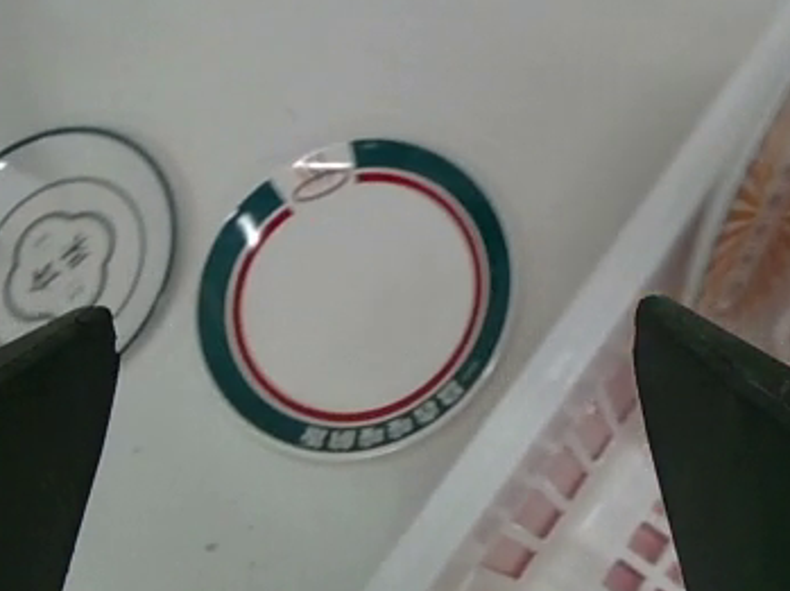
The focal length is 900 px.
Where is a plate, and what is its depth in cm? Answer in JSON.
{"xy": [358, 272], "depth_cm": 49.3}
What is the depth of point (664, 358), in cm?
13.1
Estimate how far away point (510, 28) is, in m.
0.540
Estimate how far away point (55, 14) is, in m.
0.640
